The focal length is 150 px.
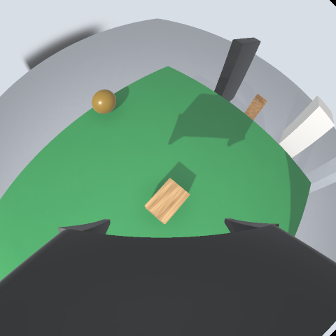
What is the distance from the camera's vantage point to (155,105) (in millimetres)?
327

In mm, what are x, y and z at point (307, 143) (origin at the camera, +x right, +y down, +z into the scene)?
(1580, -277, 1152)

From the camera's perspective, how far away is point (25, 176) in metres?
0.233

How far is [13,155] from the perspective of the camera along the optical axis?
44.95 inches

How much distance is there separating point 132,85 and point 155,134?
18.1 centimetres

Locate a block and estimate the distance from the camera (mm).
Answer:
(166,201), 214 mm

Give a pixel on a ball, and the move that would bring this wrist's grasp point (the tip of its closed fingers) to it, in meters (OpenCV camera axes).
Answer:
(103, 102), offset (-0.131, -0.186, 0.140)

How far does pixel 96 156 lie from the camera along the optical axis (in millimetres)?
267

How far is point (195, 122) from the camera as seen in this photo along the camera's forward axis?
0.318 meters

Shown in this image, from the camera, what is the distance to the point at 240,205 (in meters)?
0.254

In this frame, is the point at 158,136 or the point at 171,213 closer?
the point at 171,213

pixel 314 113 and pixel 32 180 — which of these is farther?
pixel 314 113

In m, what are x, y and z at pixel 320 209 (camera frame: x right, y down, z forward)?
(2.112, 0.553, 1.214)

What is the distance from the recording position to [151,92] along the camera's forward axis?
0.346m

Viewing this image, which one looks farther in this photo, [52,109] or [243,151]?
[52,109]

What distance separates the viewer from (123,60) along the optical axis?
6.266 ft

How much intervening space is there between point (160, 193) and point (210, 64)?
2.674 metres

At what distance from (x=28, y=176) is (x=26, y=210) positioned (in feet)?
0.264

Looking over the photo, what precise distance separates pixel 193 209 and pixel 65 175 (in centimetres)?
25.1
